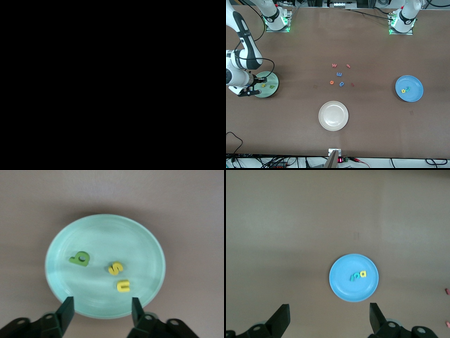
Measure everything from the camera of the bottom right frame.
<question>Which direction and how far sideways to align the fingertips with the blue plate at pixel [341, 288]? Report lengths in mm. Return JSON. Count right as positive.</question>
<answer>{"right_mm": 20}</answer>
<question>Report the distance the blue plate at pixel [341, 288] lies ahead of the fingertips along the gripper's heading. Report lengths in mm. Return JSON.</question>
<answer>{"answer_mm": 397}</answer>
